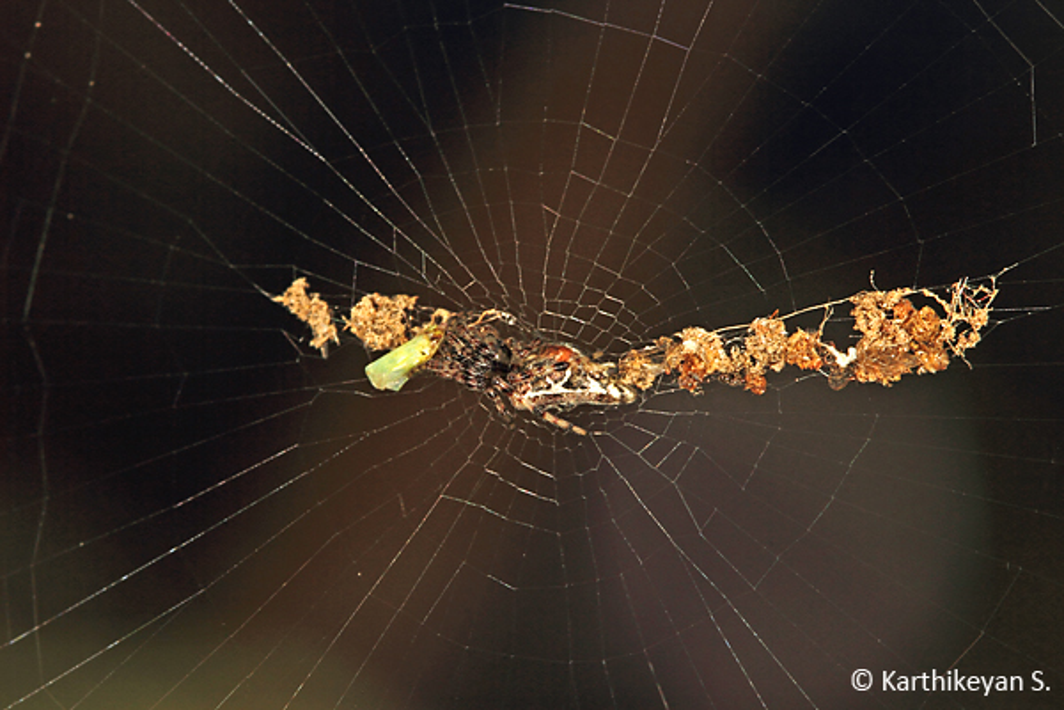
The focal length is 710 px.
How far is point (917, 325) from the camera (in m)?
0.038
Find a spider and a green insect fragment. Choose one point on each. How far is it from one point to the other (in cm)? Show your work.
Spider: at (524, 370), depth ≈ 4.1 cm
Green insect fragment: at (401, 361), depth ≈ 3.8 cm
Difference in the image plane ≈ 0.7 cm
Depth difference = 4.1 - 3.8 = 0.3 cm
Total distance = sqrt(difference in the image plane^2 + depth difference^2) = sqrt(0.7^2 + 0.3^2) = 0.8 cm
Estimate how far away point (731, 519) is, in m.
0.051
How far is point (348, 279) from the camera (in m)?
0.041
